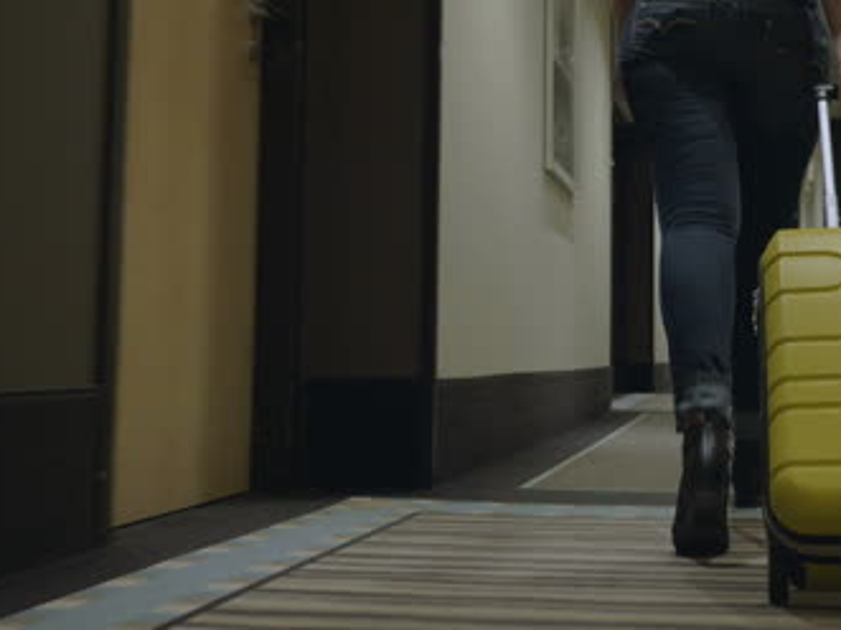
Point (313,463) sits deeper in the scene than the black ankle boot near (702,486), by 1.22 m.
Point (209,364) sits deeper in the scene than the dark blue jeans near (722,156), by 0.79 m.
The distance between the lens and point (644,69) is 3.00 m.
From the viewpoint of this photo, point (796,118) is 3.05 m away.
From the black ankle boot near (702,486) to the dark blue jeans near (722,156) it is 0.57 m.
